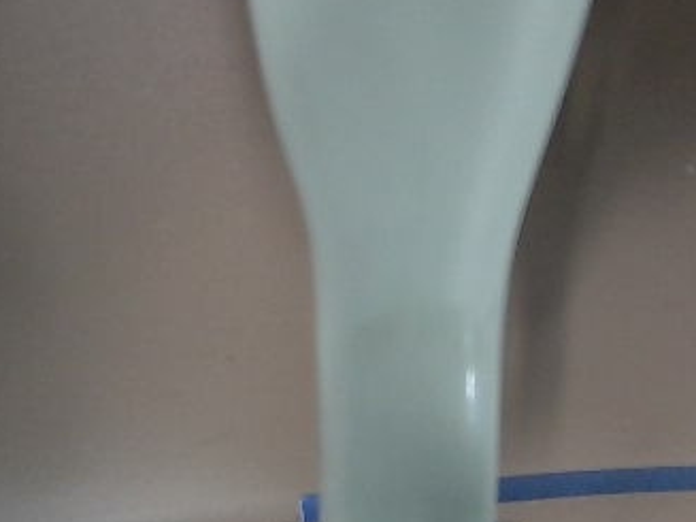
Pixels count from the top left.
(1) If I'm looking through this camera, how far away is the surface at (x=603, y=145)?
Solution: 195 millimeters.
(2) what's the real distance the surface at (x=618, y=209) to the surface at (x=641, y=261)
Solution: 16 millimeters.
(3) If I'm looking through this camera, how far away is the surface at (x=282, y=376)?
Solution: 222 millimeters.
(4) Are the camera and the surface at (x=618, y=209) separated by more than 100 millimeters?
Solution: Yep.
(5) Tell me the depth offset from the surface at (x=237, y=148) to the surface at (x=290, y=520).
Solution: 66 millimeters.
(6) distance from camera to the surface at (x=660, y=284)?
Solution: 219 millimeters.
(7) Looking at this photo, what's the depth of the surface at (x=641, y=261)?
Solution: 214 millimeters.
